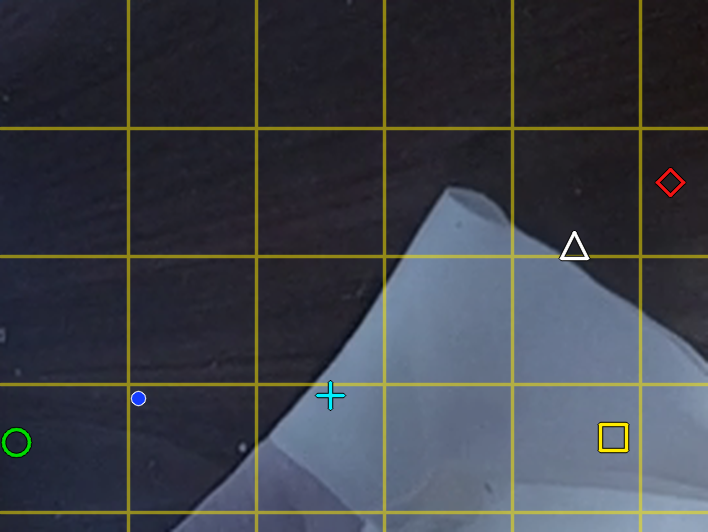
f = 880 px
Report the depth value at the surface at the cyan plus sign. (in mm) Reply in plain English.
189 mm, roughly.

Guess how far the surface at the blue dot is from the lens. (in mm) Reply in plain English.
I'd estimate 226 mm.

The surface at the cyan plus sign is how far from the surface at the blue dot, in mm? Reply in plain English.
Somewhere around 64 mm.

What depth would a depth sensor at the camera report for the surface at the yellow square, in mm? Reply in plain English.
The camera is 154 mm from the surface at the yellow square.

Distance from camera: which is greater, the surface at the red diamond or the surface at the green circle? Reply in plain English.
The surface at the green circle is farther.

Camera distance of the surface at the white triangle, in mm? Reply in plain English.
That's 151 mm.

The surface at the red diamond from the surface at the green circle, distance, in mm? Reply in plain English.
roughly 217 mm

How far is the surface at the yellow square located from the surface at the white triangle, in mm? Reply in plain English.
approx 36 mm

